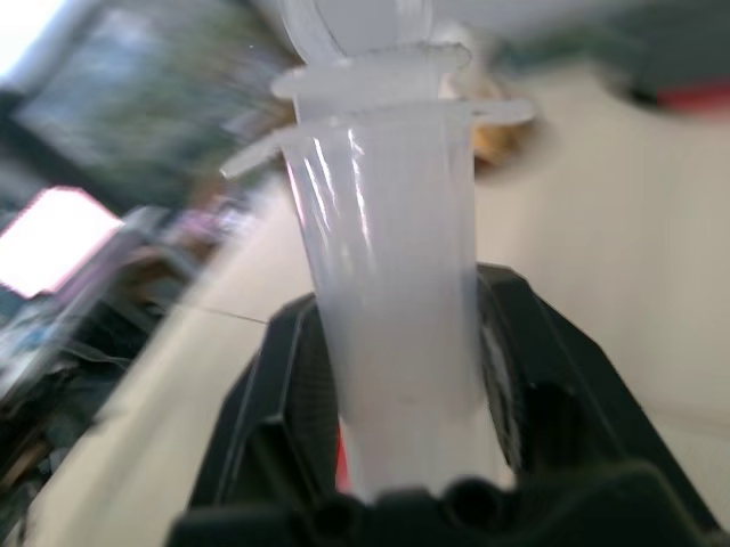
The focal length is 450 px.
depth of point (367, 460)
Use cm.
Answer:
Point (367, 460) sits about 9.3 cm away.
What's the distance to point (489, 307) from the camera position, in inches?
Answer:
Maybe 3.1 in.
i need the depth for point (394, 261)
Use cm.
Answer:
That's 8.0 cm.
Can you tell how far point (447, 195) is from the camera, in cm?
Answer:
Roughly 7.9 cm from the viewpoint.
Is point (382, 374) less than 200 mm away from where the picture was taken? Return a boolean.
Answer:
true
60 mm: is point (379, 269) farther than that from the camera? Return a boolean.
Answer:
true
